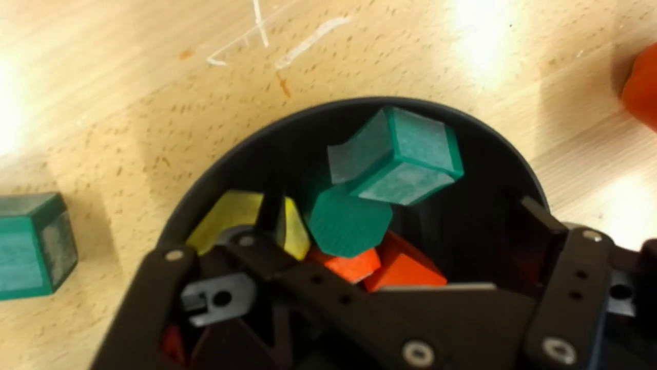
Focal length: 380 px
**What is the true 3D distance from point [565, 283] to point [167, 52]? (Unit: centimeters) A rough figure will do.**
around 17 cm

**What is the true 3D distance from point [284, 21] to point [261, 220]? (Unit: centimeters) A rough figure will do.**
around 10 cm

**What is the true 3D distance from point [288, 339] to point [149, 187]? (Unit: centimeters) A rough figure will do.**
around 12 cm

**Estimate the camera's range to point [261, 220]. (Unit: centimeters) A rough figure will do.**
around 13 cm

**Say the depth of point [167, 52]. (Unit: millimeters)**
around 166 mm

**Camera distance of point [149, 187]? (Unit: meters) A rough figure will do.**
around 0.18 m

